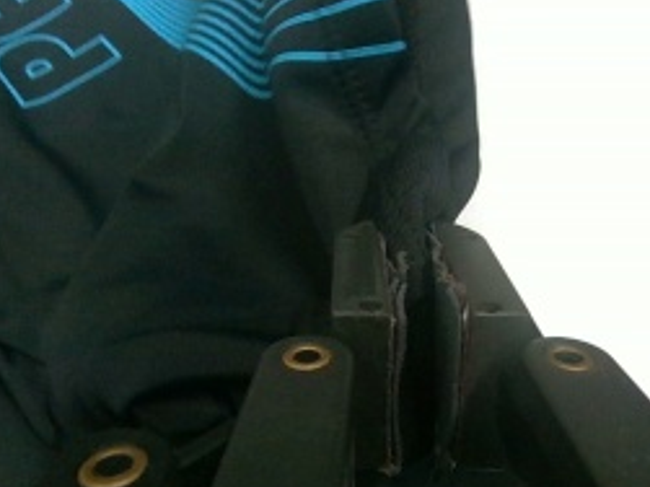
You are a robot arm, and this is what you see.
The distance between the lens and pixel <358, 47> is 5.0 inches.
In terms of distance to the camera, between pixel <545, 356> and pixel <265, 268> the larger belongs to pixel <265, 268>.
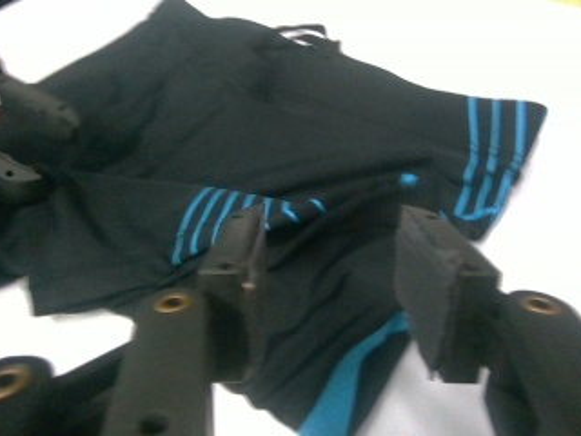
The distance between the lens and pixel <505, 264> is 6.4 inches.
In terms of distance to the camera, between pixel <78, 39> and pixel <531, 262> the larger belongs to pixel <78, 39>.
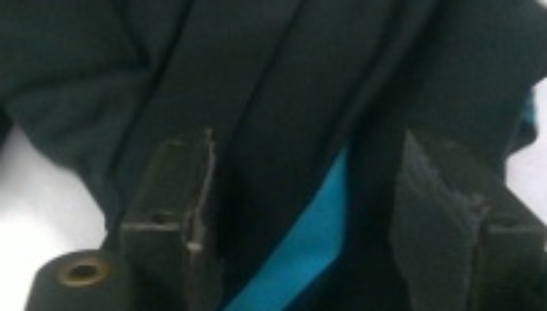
The distance between the lens and pixel <57, 189> is 6.2 inches.
In terms of distance to the camera, between pixel <79, 223> and pixel <454, 186> the larger belongs to pixel <79, 223>.
